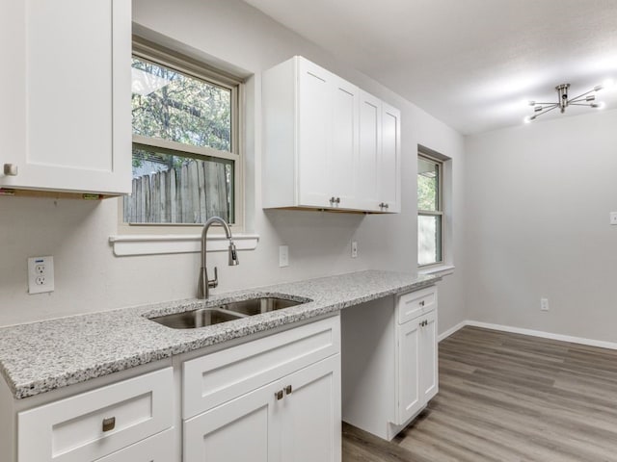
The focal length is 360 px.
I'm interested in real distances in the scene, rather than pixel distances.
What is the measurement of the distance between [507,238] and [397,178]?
245 cm

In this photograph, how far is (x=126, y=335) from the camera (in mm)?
1112

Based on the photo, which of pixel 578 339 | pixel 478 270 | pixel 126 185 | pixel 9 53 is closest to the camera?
pixel 9 53

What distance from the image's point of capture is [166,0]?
165 cm

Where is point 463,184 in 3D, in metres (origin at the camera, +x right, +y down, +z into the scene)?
(1.98, -0.60, 4.61)

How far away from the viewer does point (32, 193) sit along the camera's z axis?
1184 mm

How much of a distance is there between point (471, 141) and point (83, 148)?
14.9 feet

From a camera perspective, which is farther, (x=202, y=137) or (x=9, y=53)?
(x=202, y=137)

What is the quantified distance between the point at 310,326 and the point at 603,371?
3103 mm

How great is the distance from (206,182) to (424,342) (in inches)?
66.0

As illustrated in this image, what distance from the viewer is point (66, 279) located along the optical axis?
1.33 meters

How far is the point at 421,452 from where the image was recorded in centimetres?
198

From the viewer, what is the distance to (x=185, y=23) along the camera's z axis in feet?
5.61

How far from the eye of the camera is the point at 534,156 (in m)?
4.11

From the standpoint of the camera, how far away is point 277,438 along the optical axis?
1342 mm

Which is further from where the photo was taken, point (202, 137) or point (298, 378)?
point (202, 137)

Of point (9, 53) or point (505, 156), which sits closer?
point (9, 53)

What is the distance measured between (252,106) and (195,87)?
1.04 ft

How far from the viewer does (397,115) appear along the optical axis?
2660 mm

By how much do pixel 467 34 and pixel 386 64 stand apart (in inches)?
23.8

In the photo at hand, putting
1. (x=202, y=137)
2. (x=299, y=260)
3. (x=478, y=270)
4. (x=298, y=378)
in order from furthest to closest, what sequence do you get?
(x=478, y=270), (x=299, y=260), (x=202, y=137), (x=298, y=378)

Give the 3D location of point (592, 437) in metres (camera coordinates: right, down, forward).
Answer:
(1.67, 1.22, 2.12)

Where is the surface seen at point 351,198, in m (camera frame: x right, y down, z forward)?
(0.26, -0.20, 2.20)
